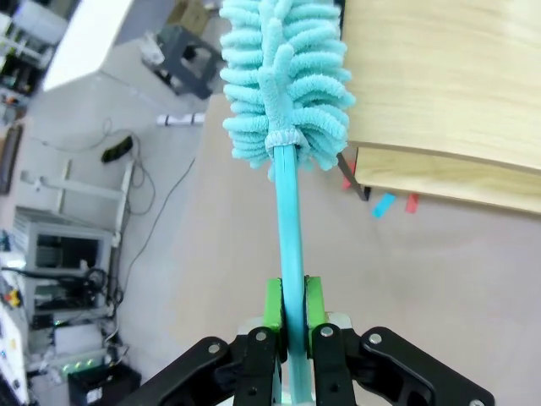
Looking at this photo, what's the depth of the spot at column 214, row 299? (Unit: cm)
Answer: Estimated at 64.2 cm.
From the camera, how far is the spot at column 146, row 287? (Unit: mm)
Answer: The depth is 1828 mm.
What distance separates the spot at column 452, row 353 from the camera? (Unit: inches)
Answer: I'd estimate 17.7 in.
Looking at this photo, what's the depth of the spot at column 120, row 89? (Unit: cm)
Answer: It's 224.8 cm away.
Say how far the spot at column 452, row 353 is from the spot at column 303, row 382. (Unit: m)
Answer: Around 0.485 m.
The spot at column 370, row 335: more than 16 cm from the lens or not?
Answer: No
